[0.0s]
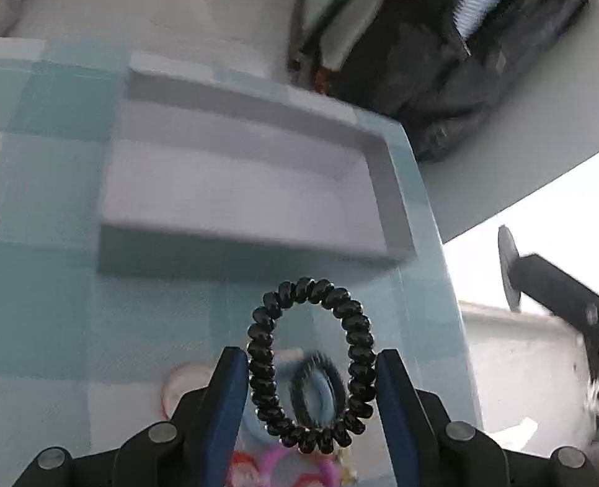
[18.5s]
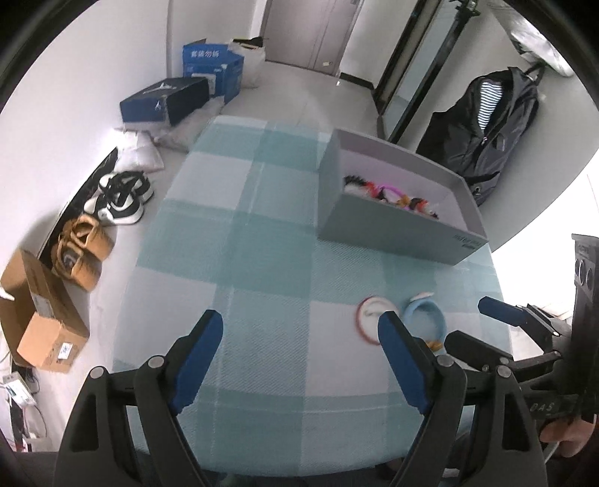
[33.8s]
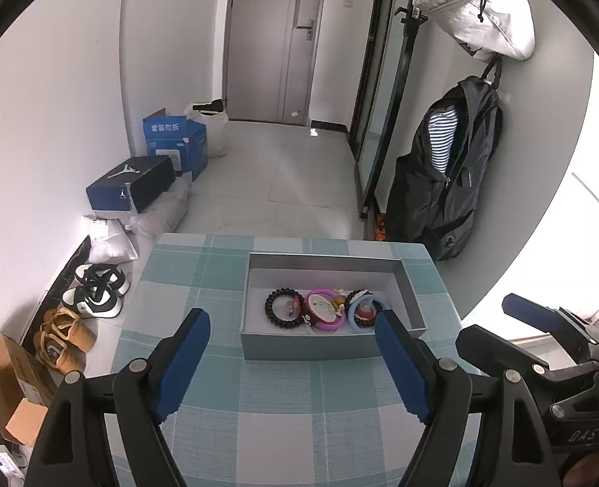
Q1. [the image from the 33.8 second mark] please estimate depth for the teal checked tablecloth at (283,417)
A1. Close to 0.20 meters.

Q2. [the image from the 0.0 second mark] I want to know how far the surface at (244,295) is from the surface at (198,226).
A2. That's roughly 0.05 meters.

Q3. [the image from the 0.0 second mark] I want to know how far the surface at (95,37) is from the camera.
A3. Around 0.78 meters.

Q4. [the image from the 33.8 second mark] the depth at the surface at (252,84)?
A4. It's roughly 2.03 meters from the lens.

